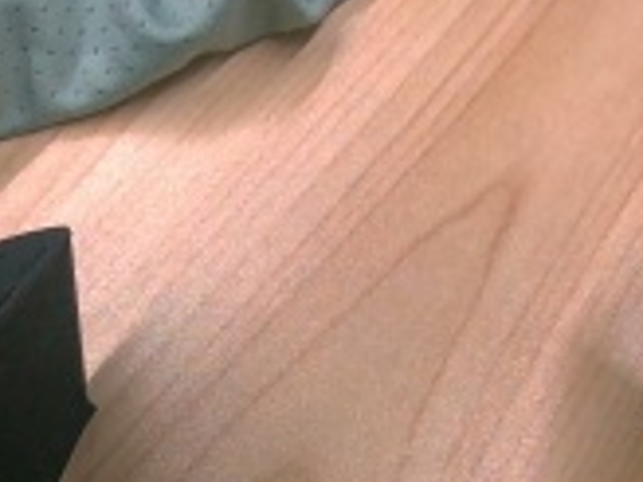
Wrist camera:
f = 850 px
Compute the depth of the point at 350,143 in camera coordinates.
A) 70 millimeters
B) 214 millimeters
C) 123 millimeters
C)

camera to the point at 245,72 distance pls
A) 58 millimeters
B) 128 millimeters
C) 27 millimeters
B)

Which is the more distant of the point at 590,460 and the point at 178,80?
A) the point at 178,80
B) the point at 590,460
A)

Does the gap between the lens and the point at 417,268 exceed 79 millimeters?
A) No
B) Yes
B)

